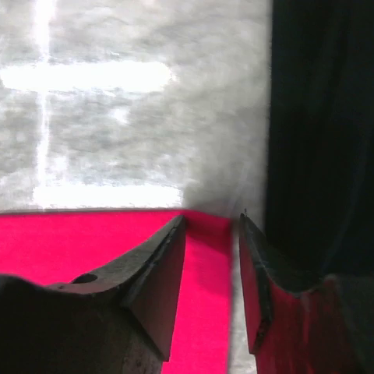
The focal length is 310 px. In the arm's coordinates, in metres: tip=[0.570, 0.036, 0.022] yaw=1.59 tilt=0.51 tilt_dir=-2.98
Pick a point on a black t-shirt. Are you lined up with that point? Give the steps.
Black t-shirt: at (364, 132)
Where the gripper would land: (211, 221)
Gap right in the image: about 0.056 m
Gap up in the image: about 0.050 m
Image right, in the arm's axes = (cos(yaw), sin(yaw)) = (cos(1.59), sin(1.59)) = (-0.019, 1.000)
Image up, in the arm's axes = (-sin(yaw), cos(yaw)) = (-1.000, -0.019)
Move = gap right * image right + gap up * image up = 0.056 * (-0.019, 1.000) + 0.050 * (-1.000, -0.019) = (-0.051, 0.055) m
Goal = tip + move = (0.570, 0.036) + (-0.051, 0.055) = (0.519, 0.091) m
Length of the move = sqrt((-0.051)^2 + 0.055^2) = 0.075 m
Lined up (within 0.02 m)? 0.075 >= 0.02, so no
